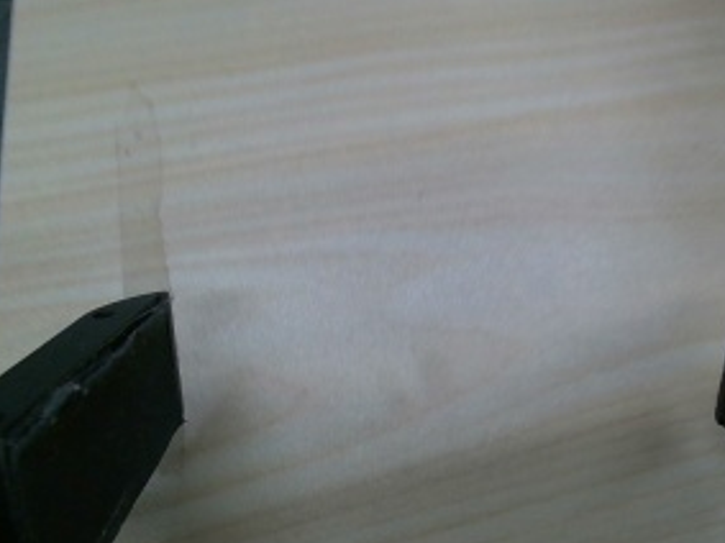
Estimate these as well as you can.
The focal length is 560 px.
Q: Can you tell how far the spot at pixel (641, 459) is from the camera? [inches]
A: 3.8
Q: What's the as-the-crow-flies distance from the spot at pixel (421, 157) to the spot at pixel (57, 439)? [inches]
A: 3.5
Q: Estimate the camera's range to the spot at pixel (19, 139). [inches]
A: 5.2
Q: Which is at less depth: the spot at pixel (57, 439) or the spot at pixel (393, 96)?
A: spot at pixel (57, 439)
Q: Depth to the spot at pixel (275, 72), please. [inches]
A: 5.4
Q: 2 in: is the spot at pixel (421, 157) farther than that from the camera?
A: Yes
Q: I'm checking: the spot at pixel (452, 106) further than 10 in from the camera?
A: No
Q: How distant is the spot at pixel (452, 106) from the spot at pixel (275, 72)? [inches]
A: 1.7
